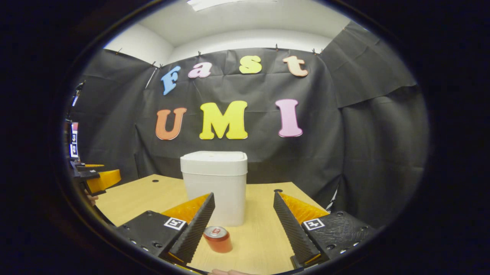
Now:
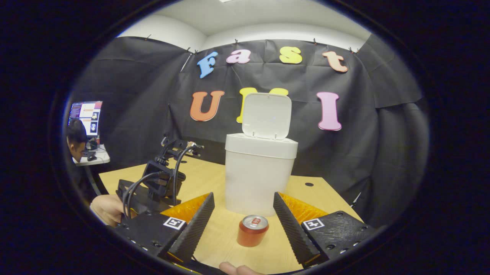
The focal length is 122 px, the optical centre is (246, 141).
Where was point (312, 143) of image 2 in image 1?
[276, 151]
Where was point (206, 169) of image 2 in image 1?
[177, 187]
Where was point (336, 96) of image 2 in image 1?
[295, 102]
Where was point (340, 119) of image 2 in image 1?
[300, 124]
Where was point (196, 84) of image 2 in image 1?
[160, 102]
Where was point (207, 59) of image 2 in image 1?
[170, 75]
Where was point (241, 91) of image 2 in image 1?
[202, 106]
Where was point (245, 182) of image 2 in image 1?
hidden
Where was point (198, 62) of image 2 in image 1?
[162, 78]
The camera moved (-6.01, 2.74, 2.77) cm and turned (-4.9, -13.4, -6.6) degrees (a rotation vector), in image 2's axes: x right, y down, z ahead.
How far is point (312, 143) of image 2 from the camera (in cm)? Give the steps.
Match in image 1: (276, 151)
Lens distortion: too large to triangulate
Depth by eye ≈ 70.2 cm
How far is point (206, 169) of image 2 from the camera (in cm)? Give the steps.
Match in image 1: (177, 187)
Lens distortion: too large to triangulate
Depth by eye ≈ 73.4 cm
